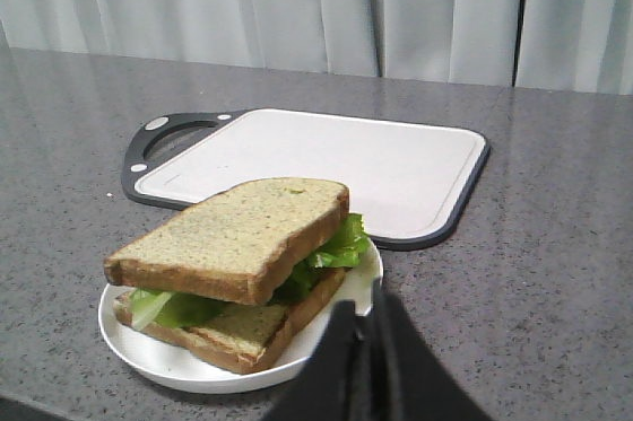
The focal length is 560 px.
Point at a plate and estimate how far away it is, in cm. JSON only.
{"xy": [166, 365], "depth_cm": 33.0}
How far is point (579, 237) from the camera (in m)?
0.438
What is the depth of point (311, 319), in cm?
35.5
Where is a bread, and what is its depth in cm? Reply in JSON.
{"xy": [234, 244], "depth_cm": 32.4}
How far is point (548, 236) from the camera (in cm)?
44.1
